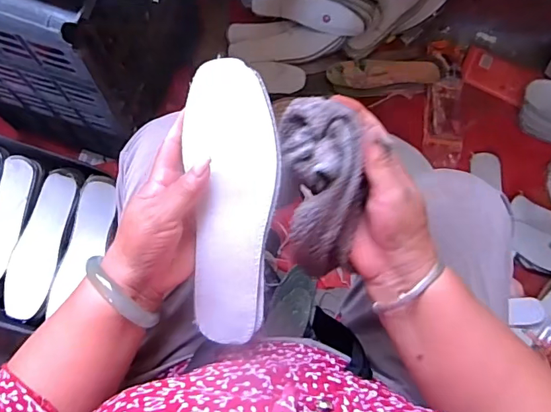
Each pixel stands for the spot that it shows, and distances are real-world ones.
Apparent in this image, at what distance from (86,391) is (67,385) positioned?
16 millimetres

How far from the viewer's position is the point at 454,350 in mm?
354

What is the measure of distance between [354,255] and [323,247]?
0.084ft

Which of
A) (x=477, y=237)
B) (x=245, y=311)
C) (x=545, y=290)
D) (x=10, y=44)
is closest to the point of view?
(x=245, y=311)

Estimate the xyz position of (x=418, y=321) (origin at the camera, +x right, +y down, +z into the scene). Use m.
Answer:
(0.105, 0.086, 0.360)

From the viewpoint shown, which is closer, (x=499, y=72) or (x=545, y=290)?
(x=545, y=290)

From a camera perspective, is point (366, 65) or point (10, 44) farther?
point (366, 65)

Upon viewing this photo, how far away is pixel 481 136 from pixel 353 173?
2.346ft

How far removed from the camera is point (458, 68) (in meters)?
0.97

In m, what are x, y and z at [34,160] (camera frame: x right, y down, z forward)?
(-0.391, -0.074, 0.714)

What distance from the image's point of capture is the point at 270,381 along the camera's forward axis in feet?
1.06

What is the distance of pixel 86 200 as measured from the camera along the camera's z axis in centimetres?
68.2

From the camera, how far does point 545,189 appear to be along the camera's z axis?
97.3cm

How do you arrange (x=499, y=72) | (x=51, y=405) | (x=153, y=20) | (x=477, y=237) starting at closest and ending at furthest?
1. (x=51, y=405)
2. (x=477, y=237)
3. (x=153, y=20)
4. (x=499, y=72)

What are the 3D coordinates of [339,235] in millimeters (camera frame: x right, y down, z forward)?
(48, 23, 369)

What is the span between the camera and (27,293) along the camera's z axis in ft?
2.15

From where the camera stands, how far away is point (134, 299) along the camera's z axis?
0.35 m

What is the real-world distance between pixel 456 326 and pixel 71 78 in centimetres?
50.6

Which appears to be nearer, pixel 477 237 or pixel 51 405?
pixel 51 405

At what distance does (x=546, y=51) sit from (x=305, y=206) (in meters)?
0.97

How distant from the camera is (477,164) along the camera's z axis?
960mm

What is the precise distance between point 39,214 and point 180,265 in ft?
1.39

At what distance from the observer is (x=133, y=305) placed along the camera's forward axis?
1.139ft
